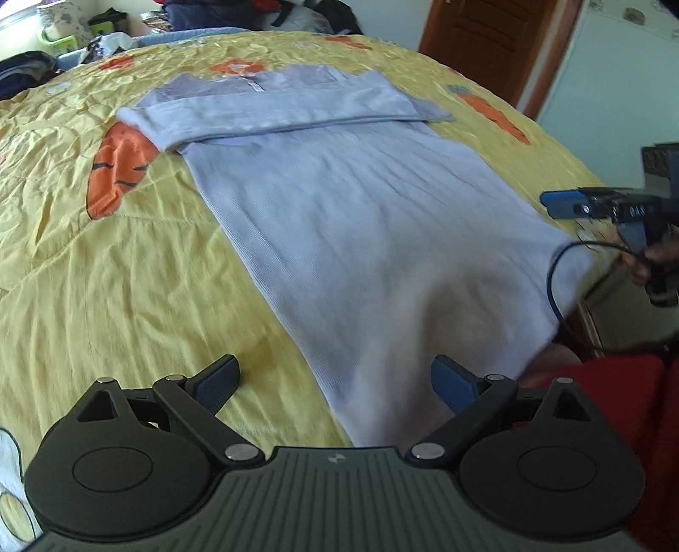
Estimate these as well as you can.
1. How far is the lavender garment at (360, 221) located from the yellow carrot-print bedspread at (105, 275)?
(1) 17.1 cm
(2) 24.4 cm
(1)
2. At what distance from the camera does the yellow carrot-print bedspread at (105, 275) appear?
(1) 15.6 cm
(2) 9.6 cm
(1)
3. Need the camera-distance difference: the spot at (93, 146) minus the spot at (250, 433).
(1) 10.4 cm
(2) 15.9 cm
(1)
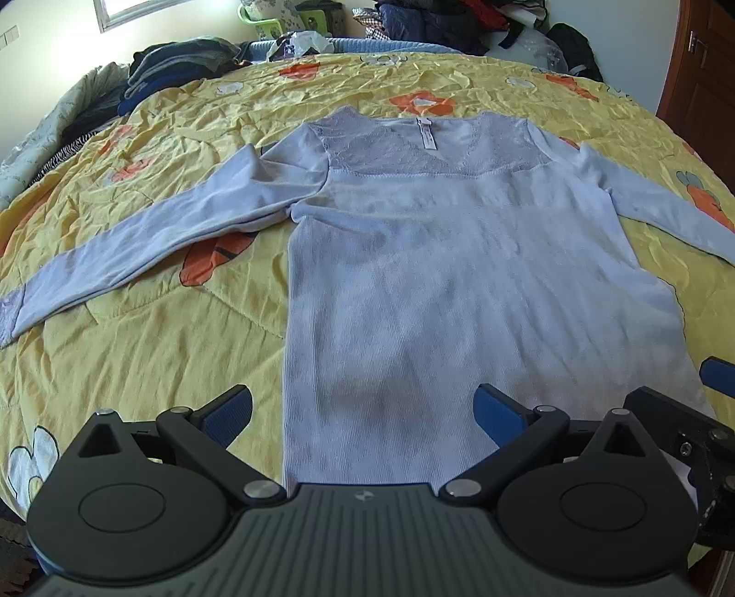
4. How far is the spot at (570, 65) located from the yellow quilt at (151, 358)?
(1) 66.3 cm
(2) 38.4 cm
(3) 114.4 cm
(4) 197.6 cm
(4)
5. At what distance from the camera does the spot at (457, 215) appear?
(1) 43.3 cm
(2) 25.2 cm
(3) 8.5 cm
(4) 14.7 cm
(2)
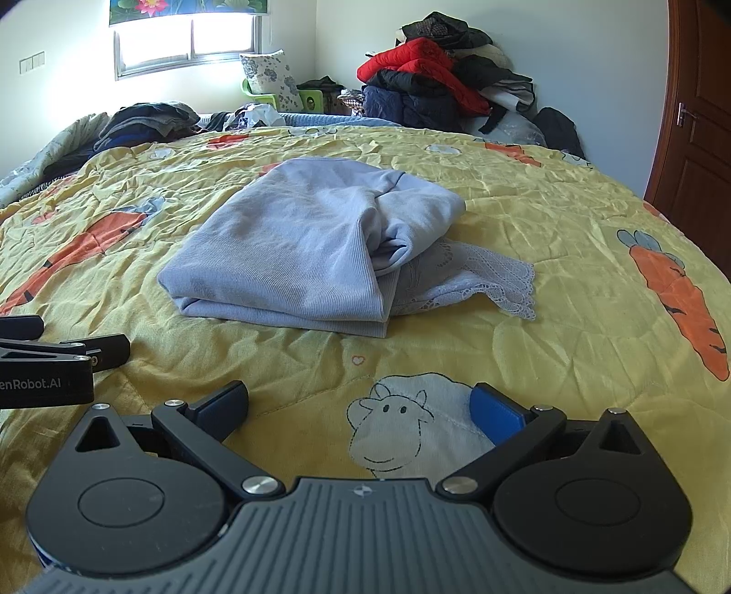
6. How far is the spot at (627, 253) located from the spot at (204, 102)?
(1) 399.4 cm
(2) 148.6 cm
(3) 243.6 cm
(3)
7. At what distance from the camera does the spot at (161, 367) appear?
(1) 14.9 cm
(2) 26.4 cm
(1)
